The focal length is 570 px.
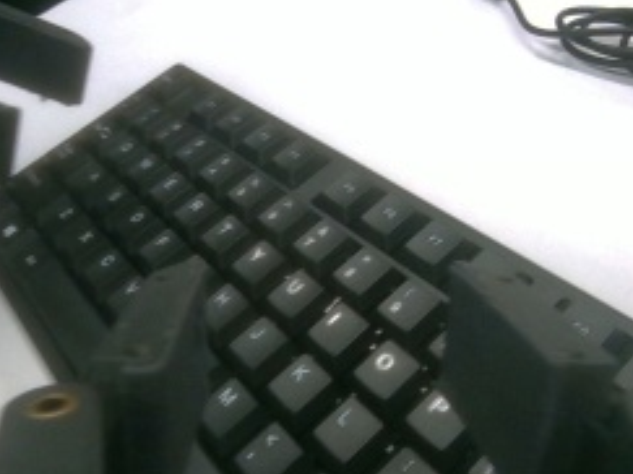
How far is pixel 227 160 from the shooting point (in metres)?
0.220

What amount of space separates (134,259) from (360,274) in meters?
0.084

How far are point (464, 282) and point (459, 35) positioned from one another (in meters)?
0.227

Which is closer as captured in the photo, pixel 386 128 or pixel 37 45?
pixel 37 45

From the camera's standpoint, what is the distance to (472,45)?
0.921ft

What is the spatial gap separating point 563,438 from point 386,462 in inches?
2.87

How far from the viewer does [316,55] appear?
0.299 meters

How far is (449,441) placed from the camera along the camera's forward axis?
0.135m

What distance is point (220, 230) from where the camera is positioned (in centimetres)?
19.6

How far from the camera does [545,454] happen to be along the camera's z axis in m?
0.071

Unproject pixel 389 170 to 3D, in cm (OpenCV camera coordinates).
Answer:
(2.9, -2.6, 23.3)

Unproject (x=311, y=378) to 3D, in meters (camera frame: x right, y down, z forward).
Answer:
(-0.002, 0.039, 0.153)

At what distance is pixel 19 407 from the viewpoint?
0.204ft

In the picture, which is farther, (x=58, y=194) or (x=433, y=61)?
(x=433, y=61)

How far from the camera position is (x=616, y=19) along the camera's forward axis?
0.257 m

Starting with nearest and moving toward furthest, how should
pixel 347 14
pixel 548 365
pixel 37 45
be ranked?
pixel 548 365 < pixel 37 45 < pixel 347 14

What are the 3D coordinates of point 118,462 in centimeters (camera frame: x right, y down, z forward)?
(-2.4, 2.8, 6.7)

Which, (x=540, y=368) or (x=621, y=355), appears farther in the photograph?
(x=621, y=355)

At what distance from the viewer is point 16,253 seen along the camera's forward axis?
0.212m

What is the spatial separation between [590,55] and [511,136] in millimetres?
55

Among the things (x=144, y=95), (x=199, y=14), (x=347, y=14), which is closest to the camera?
(x=144, y=95)

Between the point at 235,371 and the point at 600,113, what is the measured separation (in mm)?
177

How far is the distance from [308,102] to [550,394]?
0.729 feet
